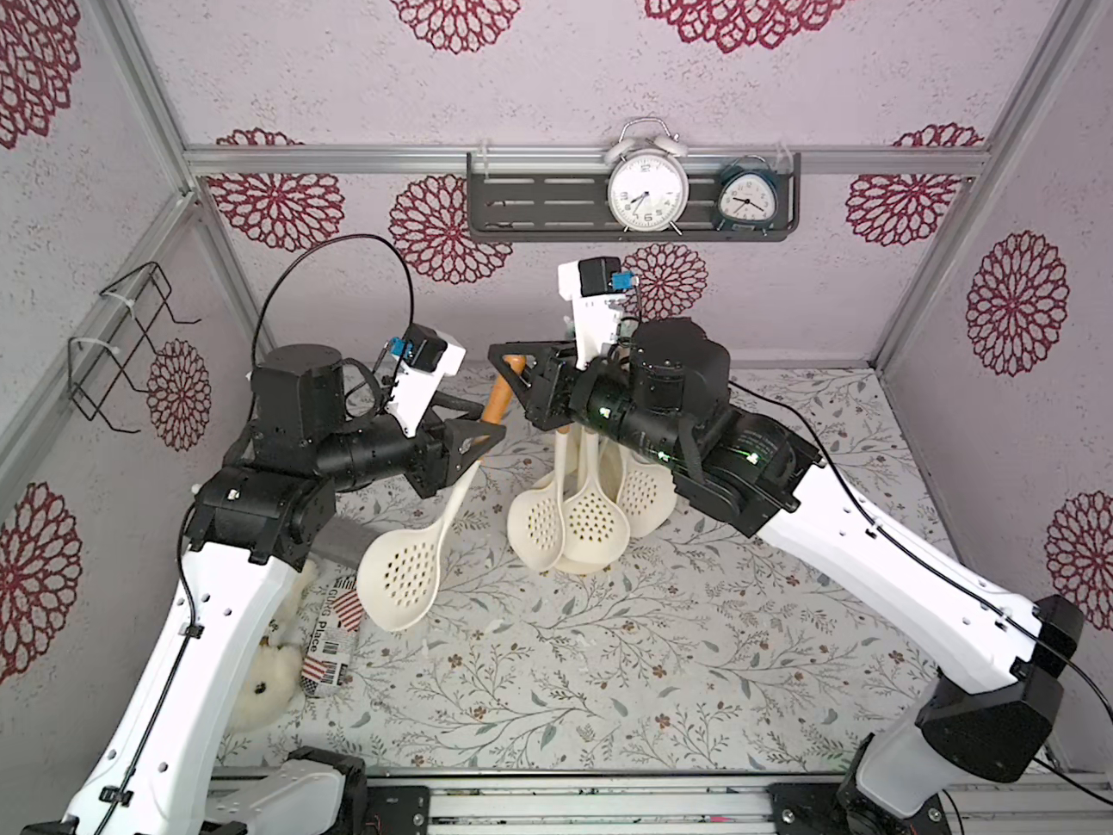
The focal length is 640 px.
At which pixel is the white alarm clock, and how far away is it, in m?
(649, 185), 0.887 m
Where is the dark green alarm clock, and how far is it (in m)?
(749, 199), 0.915 m
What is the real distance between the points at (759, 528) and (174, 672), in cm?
40.9
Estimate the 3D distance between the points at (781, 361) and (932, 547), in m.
0.862
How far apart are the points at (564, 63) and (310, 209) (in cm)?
45.6
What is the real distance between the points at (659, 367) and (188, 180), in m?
0.861
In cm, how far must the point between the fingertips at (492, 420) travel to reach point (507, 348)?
9.7
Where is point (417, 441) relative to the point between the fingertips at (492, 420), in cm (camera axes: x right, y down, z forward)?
-5.9, 1.9, -8.6
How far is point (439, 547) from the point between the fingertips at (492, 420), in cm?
15.7
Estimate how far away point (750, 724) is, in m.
0.831
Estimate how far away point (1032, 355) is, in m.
0.906
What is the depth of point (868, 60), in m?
0.858
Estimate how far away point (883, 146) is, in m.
0.951
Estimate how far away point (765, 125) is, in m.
0.927
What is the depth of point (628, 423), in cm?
51.2
